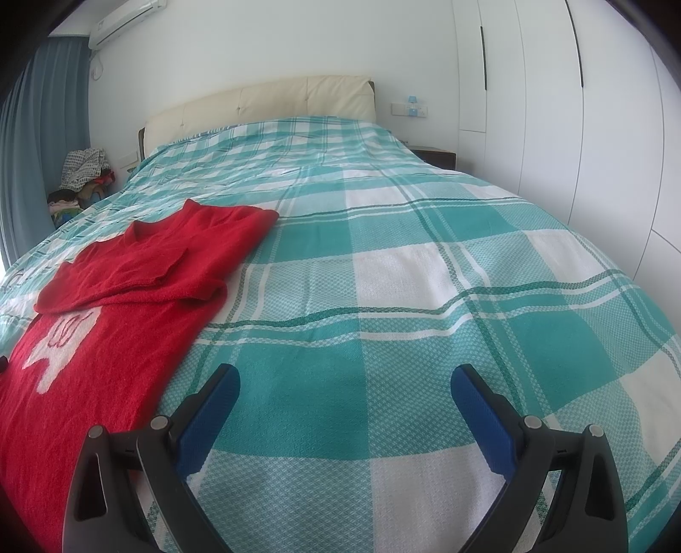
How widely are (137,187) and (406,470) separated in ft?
5.338

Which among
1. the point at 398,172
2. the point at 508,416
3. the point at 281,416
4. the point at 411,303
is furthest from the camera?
the point at 398,172

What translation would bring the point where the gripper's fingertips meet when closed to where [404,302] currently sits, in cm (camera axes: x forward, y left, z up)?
(4.4, -3.9, 3.0)

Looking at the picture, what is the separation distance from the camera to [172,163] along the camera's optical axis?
113.9cm

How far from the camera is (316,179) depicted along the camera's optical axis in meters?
0.460

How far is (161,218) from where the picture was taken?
0.380m

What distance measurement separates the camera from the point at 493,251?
200 mm

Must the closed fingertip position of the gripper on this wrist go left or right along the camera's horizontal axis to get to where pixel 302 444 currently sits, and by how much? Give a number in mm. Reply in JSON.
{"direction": "left", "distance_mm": 19}

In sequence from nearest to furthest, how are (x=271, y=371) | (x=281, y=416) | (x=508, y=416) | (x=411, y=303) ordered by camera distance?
(x=508, y=416)
(x=281, y=416)
(x=271, y=371)
(x=411, y=303)

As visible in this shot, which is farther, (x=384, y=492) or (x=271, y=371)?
(x=271, y=371)

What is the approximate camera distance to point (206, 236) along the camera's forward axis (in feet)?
0.844

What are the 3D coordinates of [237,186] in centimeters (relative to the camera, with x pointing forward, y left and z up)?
(52.2, 24.1, 23.9)

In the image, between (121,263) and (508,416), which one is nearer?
(508,416)

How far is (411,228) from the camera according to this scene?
0.819ft

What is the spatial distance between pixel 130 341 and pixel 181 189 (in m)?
0.785

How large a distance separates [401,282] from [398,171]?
357mm

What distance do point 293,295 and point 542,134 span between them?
4.206 ft

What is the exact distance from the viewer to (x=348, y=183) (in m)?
0.405

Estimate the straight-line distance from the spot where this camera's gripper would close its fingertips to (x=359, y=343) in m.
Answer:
0.022

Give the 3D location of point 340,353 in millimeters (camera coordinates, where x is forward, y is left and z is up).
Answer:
(143, 2, -34)

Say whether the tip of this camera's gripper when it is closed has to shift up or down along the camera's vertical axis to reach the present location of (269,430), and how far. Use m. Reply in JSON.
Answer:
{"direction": "down", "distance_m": 0.026}

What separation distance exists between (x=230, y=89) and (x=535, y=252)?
1908mm

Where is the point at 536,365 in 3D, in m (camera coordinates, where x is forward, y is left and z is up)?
(0.115, -0.108, -0.041)

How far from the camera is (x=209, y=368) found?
5.29 inches

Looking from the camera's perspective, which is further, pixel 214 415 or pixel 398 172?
pixel 398 172

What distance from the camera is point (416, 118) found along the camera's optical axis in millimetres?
1471

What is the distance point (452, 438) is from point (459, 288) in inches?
4.39
